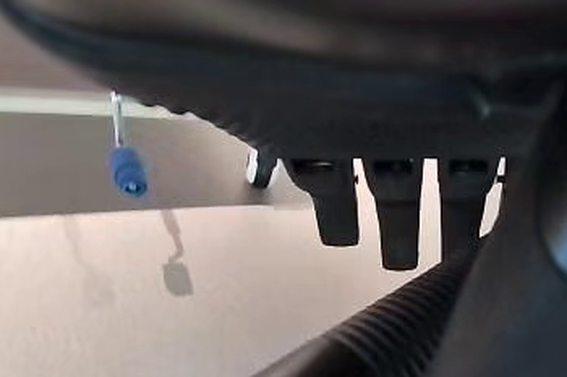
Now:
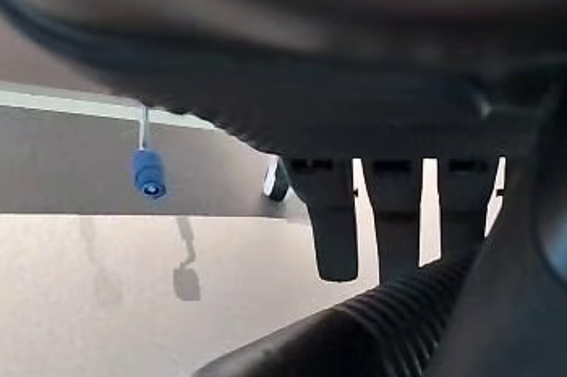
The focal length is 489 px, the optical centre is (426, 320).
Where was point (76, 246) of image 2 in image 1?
[62, 248]
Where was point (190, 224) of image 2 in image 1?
[175, 217]
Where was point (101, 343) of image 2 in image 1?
[97, 343]
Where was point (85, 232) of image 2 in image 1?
[69, 233]
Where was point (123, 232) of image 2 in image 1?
[108, 228]
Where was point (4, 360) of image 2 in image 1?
[1, 366]
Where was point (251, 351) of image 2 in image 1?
out of view
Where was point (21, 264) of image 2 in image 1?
[9, 269]
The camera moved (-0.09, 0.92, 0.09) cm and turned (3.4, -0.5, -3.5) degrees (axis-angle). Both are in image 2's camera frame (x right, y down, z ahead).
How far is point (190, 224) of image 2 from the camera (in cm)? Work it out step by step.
Same point in image 1: (175, 217)
Lens distortion: small
Without the rotation = (175, 217) rotated by (-3.4, 0.5, 3.5) degrees = (189, 233)
Disparity in y = 233 - 224 = 9 px, too small to triangulate
Depth ≈ 65.8 cm
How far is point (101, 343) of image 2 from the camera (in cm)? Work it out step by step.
Same point in image 1: (97, 343)
Lens distortion: small
Without the rotation = (97, 343) rotated by (-3.4, 0.5, 3.5) degrees = (100, 352)
Disparity in y = 352 - 343 = 9 px, too small to triangulate
Depth ≈ 51.9 cm
